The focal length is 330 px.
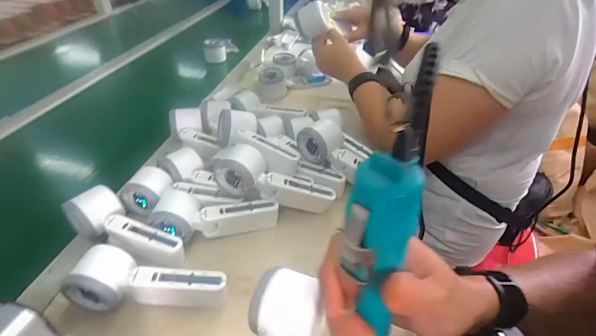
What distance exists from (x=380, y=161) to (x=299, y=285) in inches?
6.35

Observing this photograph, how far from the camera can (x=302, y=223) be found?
1.566 ft

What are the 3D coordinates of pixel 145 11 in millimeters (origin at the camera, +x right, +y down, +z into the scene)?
(-704, -724, 1526)

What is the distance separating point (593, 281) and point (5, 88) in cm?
156.2

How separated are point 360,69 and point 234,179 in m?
0.35

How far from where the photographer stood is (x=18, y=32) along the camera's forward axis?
3.472 ft

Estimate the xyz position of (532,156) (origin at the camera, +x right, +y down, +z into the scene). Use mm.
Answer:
(378, -19, 533)

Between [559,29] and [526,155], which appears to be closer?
[559,29]

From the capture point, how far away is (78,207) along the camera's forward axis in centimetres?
40.5

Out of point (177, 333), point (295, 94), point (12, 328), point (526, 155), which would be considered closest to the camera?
point (12, 328)

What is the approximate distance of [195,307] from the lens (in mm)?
368

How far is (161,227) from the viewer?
416mm

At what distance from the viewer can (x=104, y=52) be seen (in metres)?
1.37

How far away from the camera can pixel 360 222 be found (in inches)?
6.44

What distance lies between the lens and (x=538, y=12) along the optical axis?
1.294 ft

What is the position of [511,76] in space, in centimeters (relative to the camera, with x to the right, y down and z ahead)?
(26.7, -11.4, 41.1)

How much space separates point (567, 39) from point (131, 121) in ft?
5.65

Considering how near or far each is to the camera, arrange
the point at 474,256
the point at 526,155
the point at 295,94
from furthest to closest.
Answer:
1. the point at 295,94
2. the point at 474,256
3. the point at 526,155

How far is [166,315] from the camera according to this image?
359mm

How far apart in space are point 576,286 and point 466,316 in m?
0.16

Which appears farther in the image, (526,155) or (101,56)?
(101,56)

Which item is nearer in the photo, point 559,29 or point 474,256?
point 559,29

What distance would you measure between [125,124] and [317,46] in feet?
4.60
